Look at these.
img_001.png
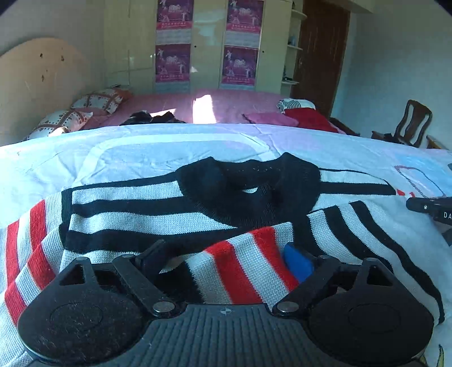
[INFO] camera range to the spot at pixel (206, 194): 0.19 metres
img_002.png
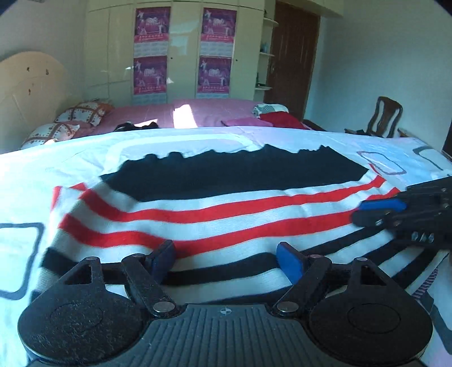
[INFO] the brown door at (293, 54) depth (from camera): 2.62 metres
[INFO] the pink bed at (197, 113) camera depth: 1.37 metres
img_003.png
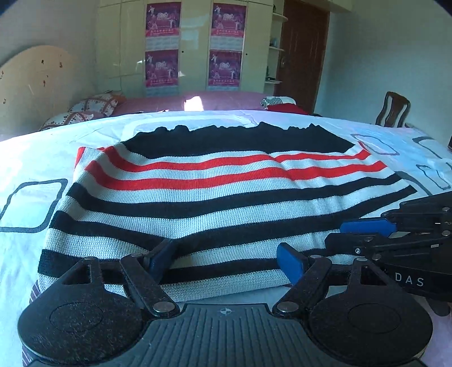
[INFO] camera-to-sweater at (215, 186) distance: 0.20 metres
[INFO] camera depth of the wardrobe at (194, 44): 1.98 metres
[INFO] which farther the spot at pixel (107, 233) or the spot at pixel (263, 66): the spot at pixel (263, 66)
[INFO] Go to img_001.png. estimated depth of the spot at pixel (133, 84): 2.02 metres
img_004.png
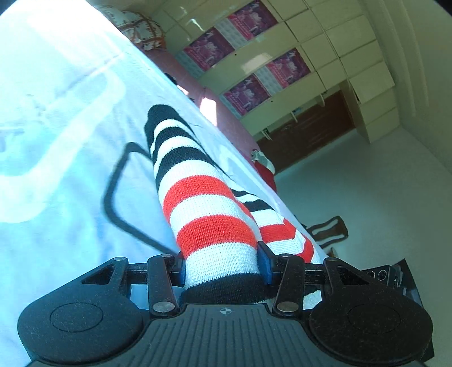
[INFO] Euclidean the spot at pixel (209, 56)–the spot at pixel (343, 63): 1.73 metres
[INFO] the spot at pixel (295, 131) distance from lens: 3.29 metres
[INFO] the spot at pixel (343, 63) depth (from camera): 2.05 metres
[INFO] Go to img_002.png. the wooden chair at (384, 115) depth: 1.85 metres
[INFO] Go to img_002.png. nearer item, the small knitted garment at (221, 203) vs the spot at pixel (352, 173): the small knitted garment at (221, 203)
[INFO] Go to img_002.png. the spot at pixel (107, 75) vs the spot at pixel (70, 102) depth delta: 0.41 metres
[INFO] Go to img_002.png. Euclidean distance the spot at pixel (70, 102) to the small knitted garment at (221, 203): 2.13 metres
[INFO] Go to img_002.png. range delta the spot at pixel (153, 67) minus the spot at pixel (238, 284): 1.84 metres
